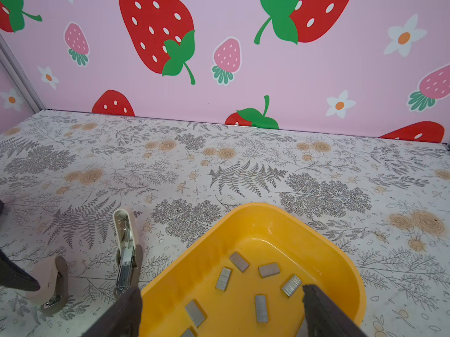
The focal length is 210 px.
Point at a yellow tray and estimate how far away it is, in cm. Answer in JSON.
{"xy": [250, 224], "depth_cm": 29.9}
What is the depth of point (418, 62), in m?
0.41
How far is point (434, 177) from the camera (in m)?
0.39
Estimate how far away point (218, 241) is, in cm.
27.1
